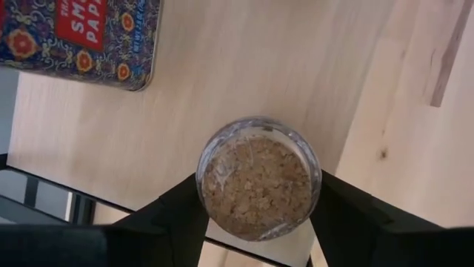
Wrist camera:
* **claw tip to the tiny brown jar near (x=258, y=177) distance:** 1.4 inches
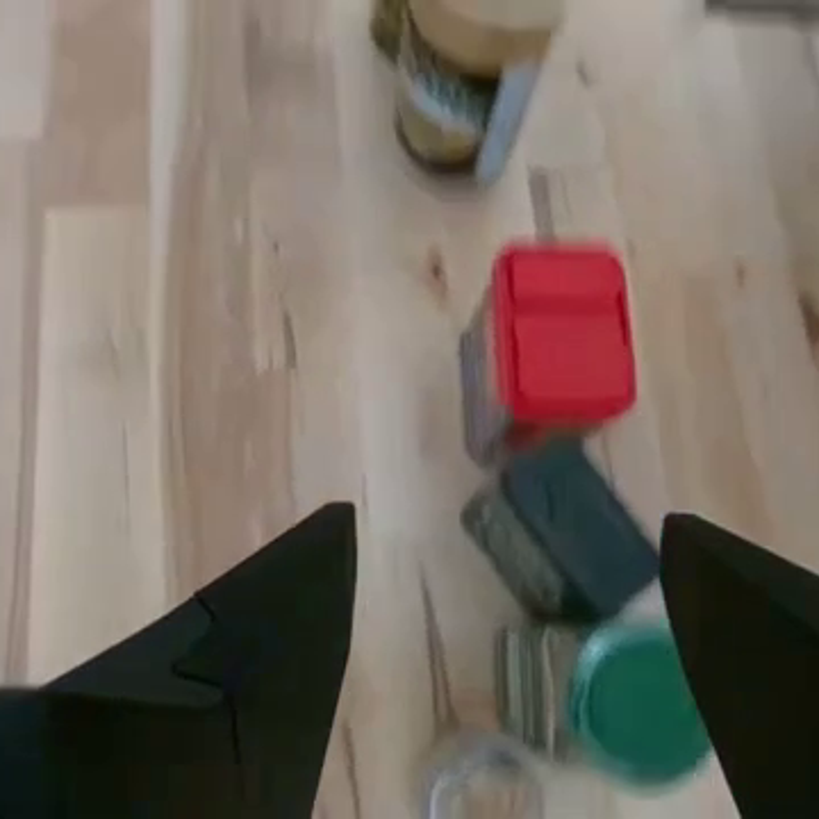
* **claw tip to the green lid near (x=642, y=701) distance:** 4.6 inches
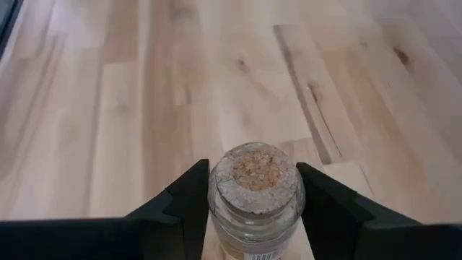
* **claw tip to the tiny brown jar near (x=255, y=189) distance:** 1.0 inches
